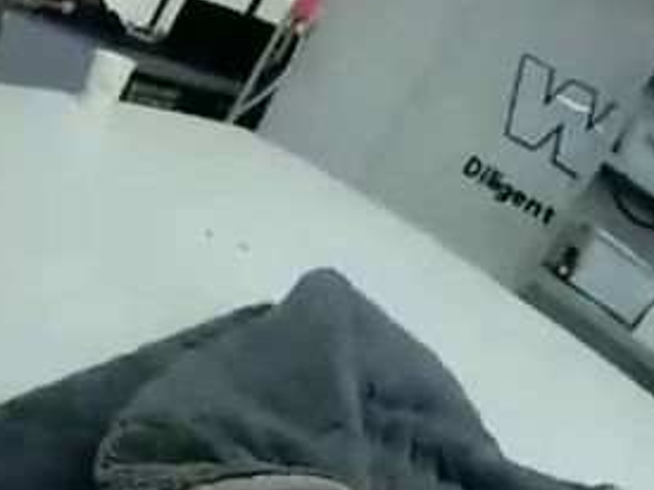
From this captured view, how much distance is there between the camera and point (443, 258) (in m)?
0.865

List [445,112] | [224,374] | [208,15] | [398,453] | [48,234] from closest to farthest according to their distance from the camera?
[224,374] → [398,453] → [48,234] → [445,112] → [208,15]

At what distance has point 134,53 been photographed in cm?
206.3

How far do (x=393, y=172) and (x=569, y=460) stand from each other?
2.367 meters

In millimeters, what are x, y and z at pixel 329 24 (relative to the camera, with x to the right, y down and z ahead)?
(0, -1251, 2653)

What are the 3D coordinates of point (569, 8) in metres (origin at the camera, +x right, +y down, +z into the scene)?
(1.248, -1.321, 2.257)

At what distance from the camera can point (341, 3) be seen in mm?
2620

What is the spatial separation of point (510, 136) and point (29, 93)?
2311 millimetres

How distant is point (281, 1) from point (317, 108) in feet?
4.718

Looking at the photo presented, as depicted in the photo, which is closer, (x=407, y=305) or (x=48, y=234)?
(x=48, y=234)

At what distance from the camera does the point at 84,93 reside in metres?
0.692

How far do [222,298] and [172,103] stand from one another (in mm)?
2331

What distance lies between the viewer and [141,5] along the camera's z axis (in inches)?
161.75

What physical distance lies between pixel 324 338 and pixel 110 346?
0.383 feet

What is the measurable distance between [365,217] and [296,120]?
2.054 metres

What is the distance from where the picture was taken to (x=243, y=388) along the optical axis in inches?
7.00

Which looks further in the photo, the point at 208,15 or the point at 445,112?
the point at 208,15

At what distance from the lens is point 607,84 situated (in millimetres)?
2223

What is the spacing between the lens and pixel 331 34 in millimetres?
2656

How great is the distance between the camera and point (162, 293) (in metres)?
0.314

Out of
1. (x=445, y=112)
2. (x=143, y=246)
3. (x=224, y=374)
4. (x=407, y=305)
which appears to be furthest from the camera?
(x=445, y=112)

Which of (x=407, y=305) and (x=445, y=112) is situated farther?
(x=445, y=112)

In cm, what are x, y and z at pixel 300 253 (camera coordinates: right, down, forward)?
(-2.7, 0.8, 51.7)
